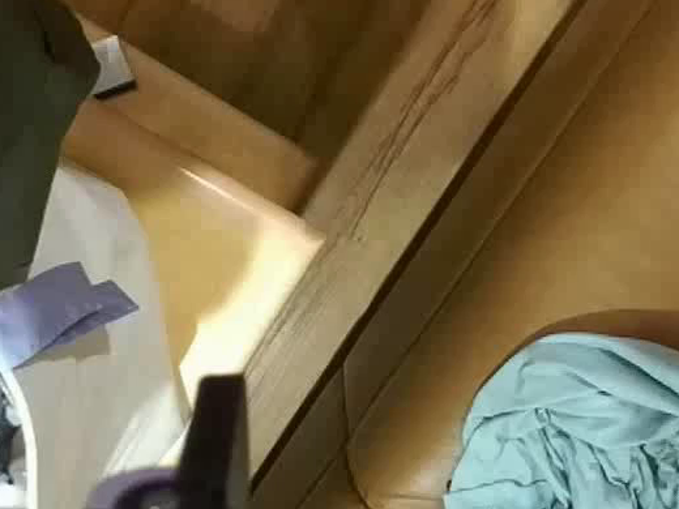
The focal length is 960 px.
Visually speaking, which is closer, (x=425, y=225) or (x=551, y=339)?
(x=551, y=339)

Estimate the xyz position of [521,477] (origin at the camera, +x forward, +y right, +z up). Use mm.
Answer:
(853, 164, -201)

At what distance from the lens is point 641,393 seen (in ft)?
2.577

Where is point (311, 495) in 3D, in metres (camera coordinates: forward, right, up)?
(1.079, -0.032, -0.276)

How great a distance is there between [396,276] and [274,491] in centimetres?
33.5

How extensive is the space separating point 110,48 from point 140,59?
0.040m

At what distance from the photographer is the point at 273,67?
1.248m

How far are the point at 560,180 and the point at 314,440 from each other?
0.532 metres

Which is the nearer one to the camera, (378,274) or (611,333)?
(611,333)

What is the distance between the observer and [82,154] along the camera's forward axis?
0.801 metres

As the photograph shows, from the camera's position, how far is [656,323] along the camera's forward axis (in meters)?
0.832

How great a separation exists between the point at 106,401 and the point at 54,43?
22.0 cm

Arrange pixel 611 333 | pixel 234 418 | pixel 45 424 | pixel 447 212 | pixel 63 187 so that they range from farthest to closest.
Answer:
pixel 447 212
pixel 611 333
pixel 63 187
pixel 45 424
pixel 234 418

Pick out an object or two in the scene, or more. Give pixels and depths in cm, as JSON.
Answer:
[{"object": "blue-green cloth", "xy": [614, 458], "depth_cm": 81.6}, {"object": "lavender strip", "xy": [45, 315], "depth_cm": 48.3}]

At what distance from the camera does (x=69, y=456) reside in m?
0.518

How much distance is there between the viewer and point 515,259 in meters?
0.889

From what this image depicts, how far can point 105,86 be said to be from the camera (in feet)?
3.615

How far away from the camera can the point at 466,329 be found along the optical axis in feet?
2.963
